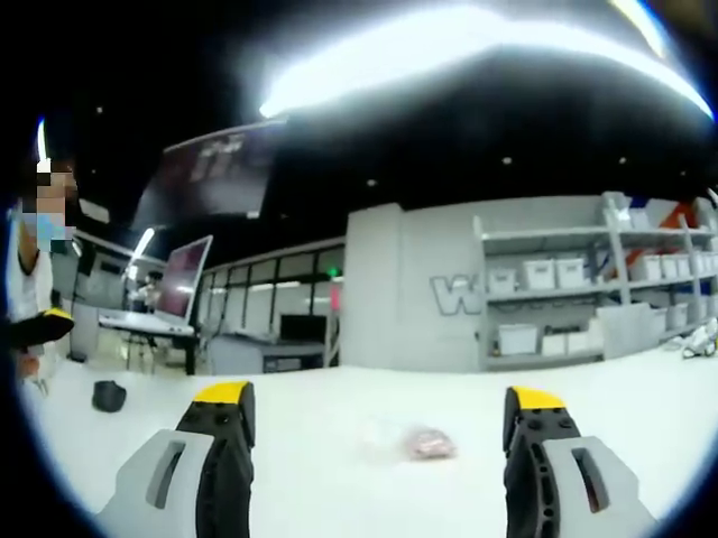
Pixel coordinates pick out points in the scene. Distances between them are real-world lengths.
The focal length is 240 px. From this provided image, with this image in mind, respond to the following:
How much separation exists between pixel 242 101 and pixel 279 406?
268.5 cm

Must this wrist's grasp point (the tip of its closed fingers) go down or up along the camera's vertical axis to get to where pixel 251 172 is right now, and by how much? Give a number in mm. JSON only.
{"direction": "up", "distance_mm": 347}

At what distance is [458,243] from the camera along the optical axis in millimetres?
2758

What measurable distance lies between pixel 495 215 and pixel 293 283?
3.555 metres

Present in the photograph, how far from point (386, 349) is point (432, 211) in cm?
184.9

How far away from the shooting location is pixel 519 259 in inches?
92.28

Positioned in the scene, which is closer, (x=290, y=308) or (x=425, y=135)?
(x=425, y=135)

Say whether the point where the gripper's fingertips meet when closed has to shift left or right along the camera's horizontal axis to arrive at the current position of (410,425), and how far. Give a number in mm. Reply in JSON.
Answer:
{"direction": "right", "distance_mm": 57}

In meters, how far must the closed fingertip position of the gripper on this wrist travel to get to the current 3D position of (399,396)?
0.521

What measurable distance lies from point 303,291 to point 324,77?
3.518 meters

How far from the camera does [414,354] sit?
2620 millimetres

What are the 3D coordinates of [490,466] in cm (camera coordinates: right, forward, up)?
(14.2, 19.2, -22.5)

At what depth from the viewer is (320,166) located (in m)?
2.642

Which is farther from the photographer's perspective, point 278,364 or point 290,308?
point 290,308

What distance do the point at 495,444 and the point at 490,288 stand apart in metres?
2.013

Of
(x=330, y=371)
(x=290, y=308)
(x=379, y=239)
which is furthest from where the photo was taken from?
(x=290, y=308)

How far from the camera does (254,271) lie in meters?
4.856

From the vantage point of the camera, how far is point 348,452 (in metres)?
0.258

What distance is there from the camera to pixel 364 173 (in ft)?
8.934

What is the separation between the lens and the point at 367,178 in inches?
110.66

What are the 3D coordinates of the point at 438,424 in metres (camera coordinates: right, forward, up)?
(0.120, 0.366, -0.264)

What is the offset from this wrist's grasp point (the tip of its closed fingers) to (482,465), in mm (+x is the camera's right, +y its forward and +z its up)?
(123, 72, -170)

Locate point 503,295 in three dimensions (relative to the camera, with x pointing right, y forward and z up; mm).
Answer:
(1147, 1868, -140)

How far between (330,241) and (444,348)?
2645 mm

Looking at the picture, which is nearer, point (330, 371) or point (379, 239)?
point (330, 371)

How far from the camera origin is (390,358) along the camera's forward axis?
2.558 metres

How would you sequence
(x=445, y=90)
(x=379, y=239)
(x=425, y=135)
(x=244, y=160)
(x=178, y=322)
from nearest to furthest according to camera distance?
(x=178, y=322)
(x=244, y=160)
(x=445, y=90)
(x=425, y=135)
(x=379, y=239)
